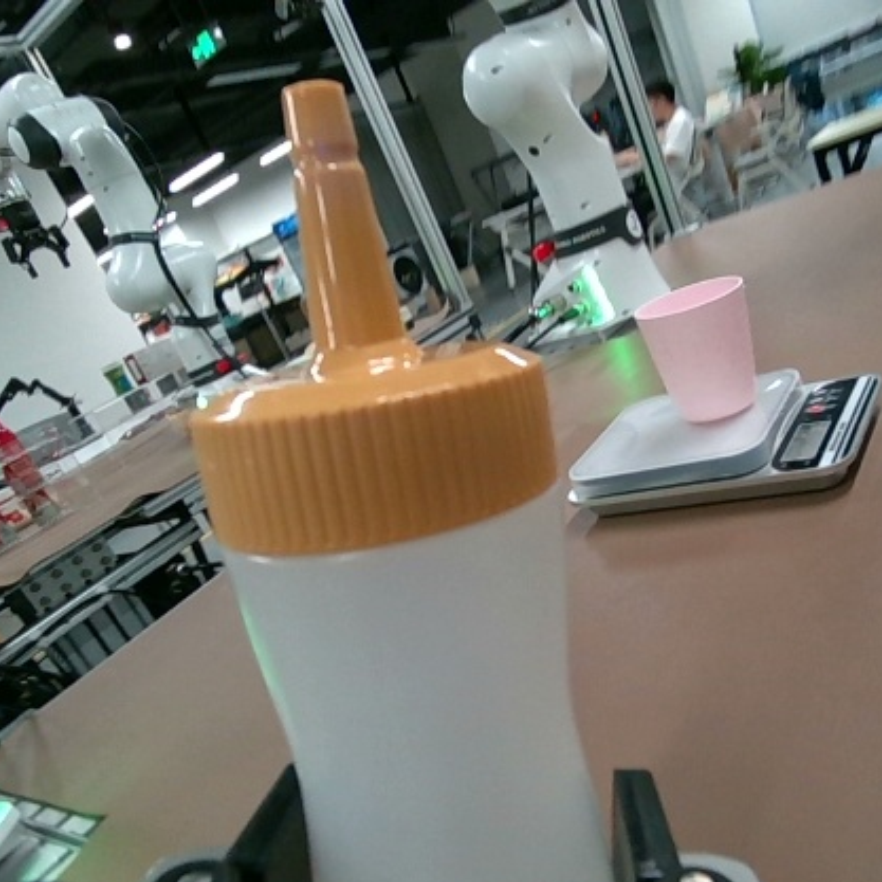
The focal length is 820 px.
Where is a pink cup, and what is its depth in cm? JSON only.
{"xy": [699, 337], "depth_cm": 53.2}
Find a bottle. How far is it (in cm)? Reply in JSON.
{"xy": [383, 498], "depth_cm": 9.7}
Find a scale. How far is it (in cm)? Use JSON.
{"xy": [802, 434], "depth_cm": 53.4}
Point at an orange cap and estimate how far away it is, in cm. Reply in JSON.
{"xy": [402, 443], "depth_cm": 9.7}
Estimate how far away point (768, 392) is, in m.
0.585
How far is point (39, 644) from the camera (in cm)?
132.0
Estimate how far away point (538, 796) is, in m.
0.117
